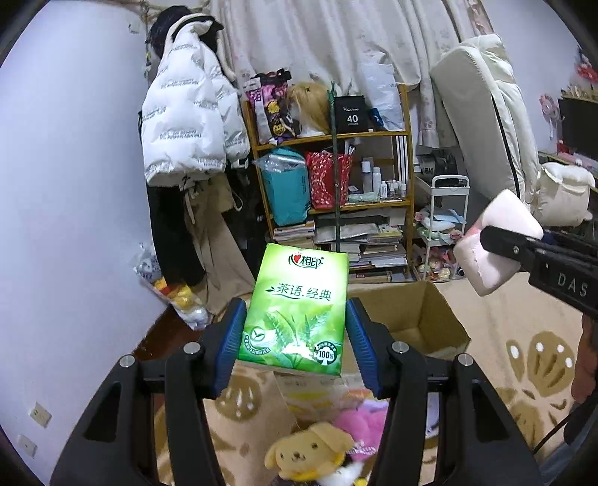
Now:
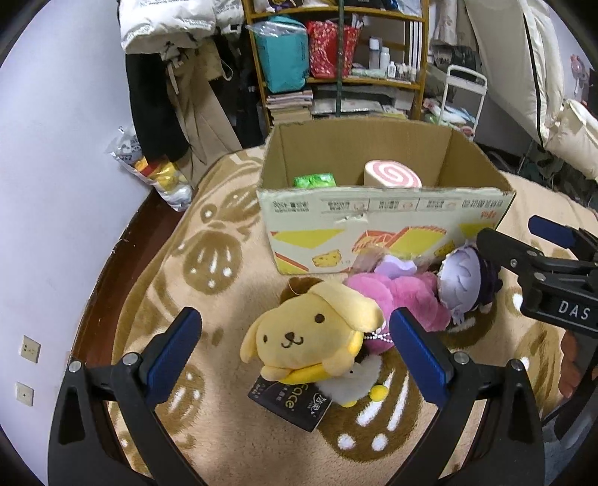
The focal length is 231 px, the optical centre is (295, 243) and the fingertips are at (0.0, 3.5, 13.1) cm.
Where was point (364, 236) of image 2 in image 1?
[347, 393]
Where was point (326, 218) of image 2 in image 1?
[319, 387]
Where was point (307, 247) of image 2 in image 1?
[307, 400]
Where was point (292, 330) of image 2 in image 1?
[298, 452]
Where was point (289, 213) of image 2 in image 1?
[294, 385]
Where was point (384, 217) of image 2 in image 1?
[358, 383]
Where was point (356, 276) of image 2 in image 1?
[344, 414]
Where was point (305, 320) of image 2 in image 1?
[306, 447]
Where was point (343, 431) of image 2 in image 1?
out of view
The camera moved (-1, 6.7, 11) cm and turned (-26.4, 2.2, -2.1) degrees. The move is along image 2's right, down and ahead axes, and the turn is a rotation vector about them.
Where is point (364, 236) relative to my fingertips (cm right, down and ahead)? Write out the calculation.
In image 1: (347, 393)
Lens distortion: too large to triangulate
Estimated depth ~ 19.1 cm
Right of the camera ~ 5.9 cm
Down from the camera ~ -0.6 cm
Offset = (right, down, depth) - fingertips = (5.9, -0.6, 19.1) - (0.0, 3.5, 13.1) = (5.9, -4.1, 6.0) cm
If I closed now, would that point be between the fingertips? no
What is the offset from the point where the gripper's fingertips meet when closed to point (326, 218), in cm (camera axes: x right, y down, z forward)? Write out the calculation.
In image 1: (319, 387)
Lens distortion: too large to triangulate
Estimated depth ~ 17.5 cm
Right of the camera = (x - centre x) * depth / focal length = (326 - 295) * 17.5 / 231 = 2.3 cm
Down from the camera = (y - centre y) * depth / focal length = (218 - 243) * 17.5 / 231 = -1.9 cm
Offset = (right, down, depth) - fingertips = (2.3, -1.9, 17.5) - (0.0, 3.5, 13.1) = (2.3, -5.4, 4.4) cm
If I closed now, would that point be between the fingertips? no
